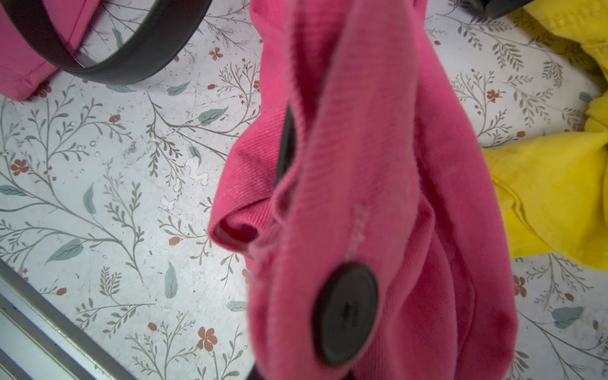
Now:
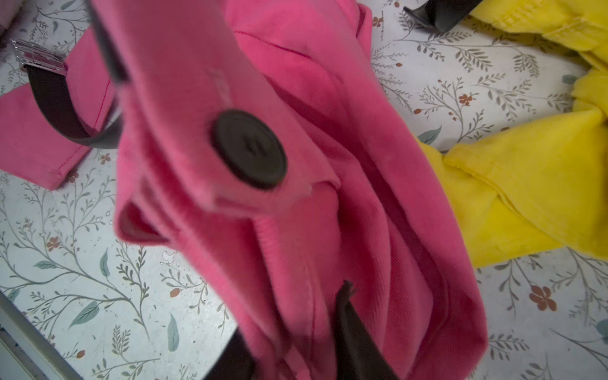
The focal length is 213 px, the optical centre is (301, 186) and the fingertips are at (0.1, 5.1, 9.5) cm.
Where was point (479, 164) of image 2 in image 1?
[504, 172]
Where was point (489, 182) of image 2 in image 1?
[511, 190]
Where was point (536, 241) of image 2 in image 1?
[532, 245]
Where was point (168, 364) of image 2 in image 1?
[165, 310]
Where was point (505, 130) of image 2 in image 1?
[524, 137]
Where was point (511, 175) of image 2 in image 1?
[531, 187]
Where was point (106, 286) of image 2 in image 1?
[91, 224]
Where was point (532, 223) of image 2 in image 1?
[534, 230]
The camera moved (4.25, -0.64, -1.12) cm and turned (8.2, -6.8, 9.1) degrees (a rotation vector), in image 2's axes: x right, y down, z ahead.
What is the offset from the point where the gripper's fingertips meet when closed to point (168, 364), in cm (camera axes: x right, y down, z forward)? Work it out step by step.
In image 1: (165, 310)
Lens distortion: small
Without the rotation = (165, 310) rotated by (-8.2, 6.8, -9.1) degrees = (210, 365)
Shift in x = 210 - 168 = 42 px
Pixels from centre = 210 - 301 = -91 px
Depth = (focal length * move right - pixels from centre * move ahead) / shift = (213 * 4.25 - (-91) * (-1.12)) / 42 = (905.25 - 101.92) / 42 = 803.33 / 42 = 19.1 cm
Right of the camera ~ -12.0 cm
Down from the camera ~ 15.0 cm
Offset = (right, down, depth) - fingertips = (-12.0, 15.0, 19.1) - (0.1, 5.1, 9.5) = (-12.1, 9.9, 9.6) cm
Would closing now pinch that exact spot? no
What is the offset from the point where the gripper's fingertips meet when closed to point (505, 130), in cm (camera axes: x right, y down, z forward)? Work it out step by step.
In image 1: (524, 137)
Lens distortion: small
Without the rotation = (524, 137) rotated by (-8.2, 6.8, -9.1) degrees = (564, 123)
Shift in x = 564 - 505 = 59 px
Pixels from centre = 564 - 301 = 263 px
Depth = (focal length * move right - pixels from centre * move ahead) / shift = (213 * 4.25 - 263 * (-1.12)) / 59 = (905.25 - (-294.56)) / 59 = 1199.81 / 59 = 20.3 cm
Right of the camera ~ 19.5 cm
Down from the camera ~ -4.9 cm
Offset = (right, down, depth) - fingertips = (19.5, -4.9, 20.3) - (0.1, 5.1, 9.5) = (19.4, -10.0, 10.8) cm
Would closing now pinch that exact spot? no
